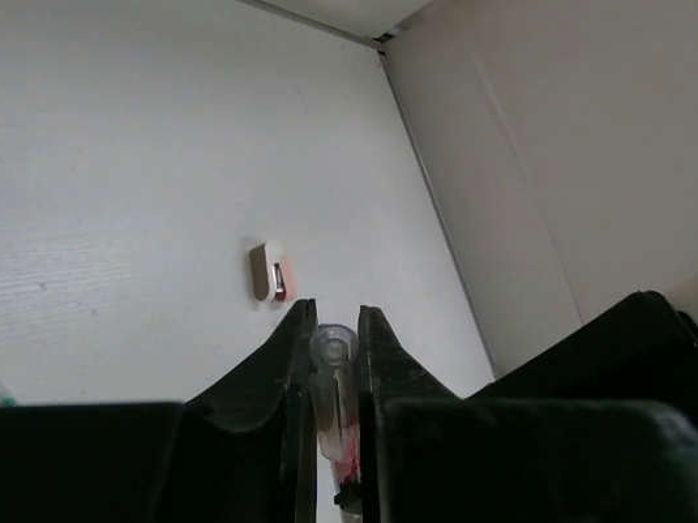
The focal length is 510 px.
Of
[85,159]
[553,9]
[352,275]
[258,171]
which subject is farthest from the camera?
[553,9]

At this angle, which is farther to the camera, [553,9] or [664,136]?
[553,9]

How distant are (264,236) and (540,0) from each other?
2.022 feet

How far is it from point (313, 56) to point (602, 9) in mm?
444

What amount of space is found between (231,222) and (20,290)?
8.31 inches

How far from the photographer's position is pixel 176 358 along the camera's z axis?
445 mm

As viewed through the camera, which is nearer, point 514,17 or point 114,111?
point 114,111

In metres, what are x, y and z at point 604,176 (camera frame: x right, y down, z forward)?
(0.405, -0.134, 0.791)

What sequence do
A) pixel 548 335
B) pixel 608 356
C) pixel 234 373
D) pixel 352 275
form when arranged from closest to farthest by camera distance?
pixel 234 373 < pixel 608 356 < pixel 352 275 < pixel 548 335

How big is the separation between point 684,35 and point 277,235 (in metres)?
0.634

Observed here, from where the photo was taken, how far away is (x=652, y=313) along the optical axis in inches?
6.49

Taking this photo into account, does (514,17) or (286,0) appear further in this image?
(514,17)

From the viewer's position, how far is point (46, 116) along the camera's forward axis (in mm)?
423

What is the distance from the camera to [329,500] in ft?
1.719

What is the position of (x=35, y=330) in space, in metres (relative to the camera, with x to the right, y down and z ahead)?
(-0.224, 0.049, 0.369)

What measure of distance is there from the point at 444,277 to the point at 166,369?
52.0 cm

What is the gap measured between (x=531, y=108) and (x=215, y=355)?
665mm

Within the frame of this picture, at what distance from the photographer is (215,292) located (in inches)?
19.51

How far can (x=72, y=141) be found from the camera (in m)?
0.434

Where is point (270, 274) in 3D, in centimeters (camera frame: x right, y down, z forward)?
(-7.9, 1.3, 52.2)

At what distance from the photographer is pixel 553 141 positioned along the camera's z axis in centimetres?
83.2

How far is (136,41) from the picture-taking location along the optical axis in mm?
516

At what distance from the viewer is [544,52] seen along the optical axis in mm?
820
